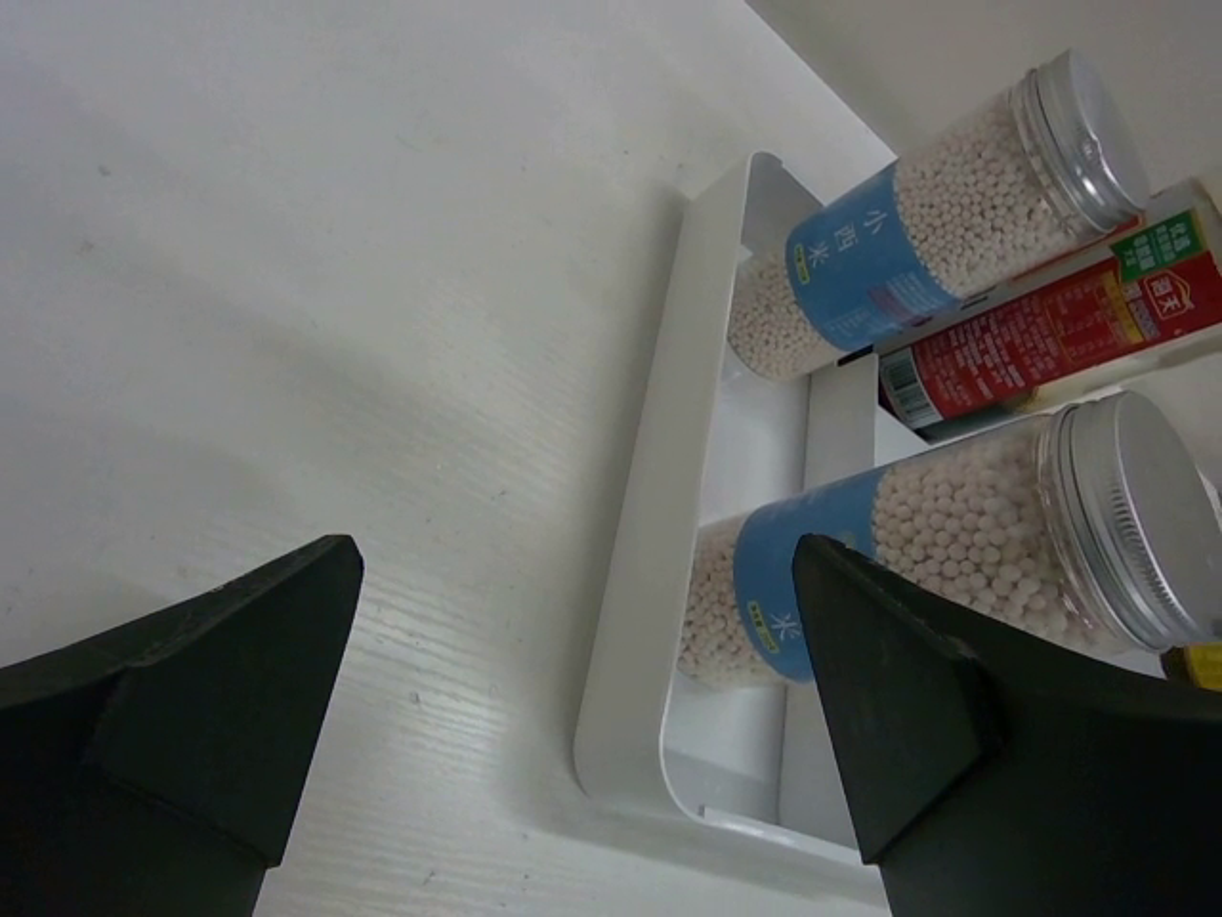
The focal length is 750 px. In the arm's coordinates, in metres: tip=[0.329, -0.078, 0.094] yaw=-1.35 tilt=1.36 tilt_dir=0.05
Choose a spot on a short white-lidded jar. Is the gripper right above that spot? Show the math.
Short white-lidded jar: at (1066, 524)
Going straight down, the gripper lands at: (406, 623)
Gap right in the picture ≈ 0.085 m
Gap up in the picture ≈ 0.006 m
Picture right, in the arm's axes = (cos(yaw), sin(yaw)) = (cos(-1.35), sin(-1.35)) = (0.219, -0.976)
Picture up, in the arm's axes = (-sin(yaw), cos(yaw)) = (0.976, 0.219)
Move = gap right × picture right + gap up × picture up = 0.085 × (0.219, -0.976) + 0.006 × (0.976, 0.219) = (0.024, -0.082) m
Target = tip + move = (0.329, -0.078) + (0.024, -0.082) = (0.353, -0.160) m
Length of the move = √(0.024² + (-0.082)²) = 0.085 m
Lined up (within 0.02 m)? 0.085 ≥ 0.02, so no
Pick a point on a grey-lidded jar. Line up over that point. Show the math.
Grey-lidded jar: at (1037, 172)
Going straight down, the gripper lands at: (406, 623)
Gap right in the picture ≈ 0.134 m
Gap up in the picture ≈ 0.134 m
Picture right, in the arm's axes = (cos(yaw), sin(yaw)) = (cos(-1.35), sin(-1.35)) = (0.219, -0.976)
Picture up, in the arm's axes = (-sin(yaw), cos(yaw)) = (0.976, 0.219)
Move = gap right × picture right + gap up × picture up = 0.134 × (0.219, -0.976) + 0.134 × (0.976, 0.219) = (0.160, -0.101) m
Target = tip + move = (0.329, -0.078) + (0.160, -0.101) = (0.489, -0.179) m
Length of the move = √(0.160² + (-0.101)²) = 0.189 m
Lined up already (within 0.02 m)? 0.189 ≥ 0.02, so no
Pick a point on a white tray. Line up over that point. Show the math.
White tray: at (732, 765)
Going straight down, the gripper lands at: (406, 623)
Gap right in the picture ≈ 0.125 m
Gap up in the picture ≈ -0.034 m
Picture right, in the arm's axes = (cos(yaw), sin(yaw)) = (cos(-1.35), sin(-1.35)) = (0.219, -0.976)
Picture up, in the arm's axes = (-sin(yaw), cos(yaw)) = (0.976, 0.219)
Move = gap right × picture right + gap up × picture up = 0.125 × (0.219, -0.976) + (-0.034) × (0.976, 0.219) = (-0.006, -0.129) m
Target = tip + move = (0.329, -0.078) + (-0.006, -0.129) = (0.323, -0.207) m
Length of the move = √((-0.006)² + (-0.129)²) = 0.129 m
Lined up already (within 0.02 m)? 0.129 ≥ 0.02, so no
